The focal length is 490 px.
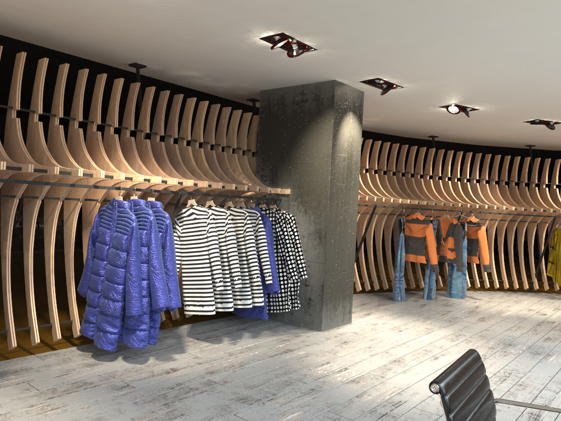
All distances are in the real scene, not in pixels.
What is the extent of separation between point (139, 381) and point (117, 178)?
1603 mm

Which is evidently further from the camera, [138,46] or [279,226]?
[279,226]

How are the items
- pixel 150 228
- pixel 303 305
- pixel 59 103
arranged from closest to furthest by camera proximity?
pixel 150 228, pixel 59 103, pixel 303 305

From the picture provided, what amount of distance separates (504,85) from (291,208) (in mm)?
2668

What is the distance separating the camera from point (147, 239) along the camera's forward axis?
13.1ft

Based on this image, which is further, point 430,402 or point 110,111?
point 110,111

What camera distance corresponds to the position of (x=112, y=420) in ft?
9.67

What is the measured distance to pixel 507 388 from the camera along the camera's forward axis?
3.87 metres

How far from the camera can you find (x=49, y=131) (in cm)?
444

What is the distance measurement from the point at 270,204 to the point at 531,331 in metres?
3.53

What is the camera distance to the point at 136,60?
502 cm

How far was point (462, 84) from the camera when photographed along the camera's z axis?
5.25 m

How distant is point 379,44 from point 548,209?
5.86 meters

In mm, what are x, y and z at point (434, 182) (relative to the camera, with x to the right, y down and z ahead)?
(2771, -358, 8760)

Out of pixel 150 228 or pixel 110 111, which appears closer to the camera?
pixel 150 228

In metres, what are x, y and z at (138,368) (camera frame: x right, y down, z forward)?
(-1.13, 1.32, 3.87)

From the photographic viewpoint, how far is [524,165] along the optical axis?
9.13 meters

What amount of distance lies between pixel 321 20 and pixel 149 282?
8.40 feet

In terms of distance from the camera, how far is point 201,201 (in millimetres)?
5533

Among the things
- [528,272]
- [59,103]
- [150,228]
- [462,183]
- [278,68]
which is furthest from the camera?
[528,272]

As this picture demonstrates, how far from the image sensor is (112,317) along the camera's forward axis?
3970 millimetres

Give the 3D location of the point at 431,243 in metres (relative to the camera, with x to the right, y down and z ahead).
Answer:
(2.31, 0.63, 7.41)

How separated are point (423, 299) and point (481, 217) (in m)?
2.30
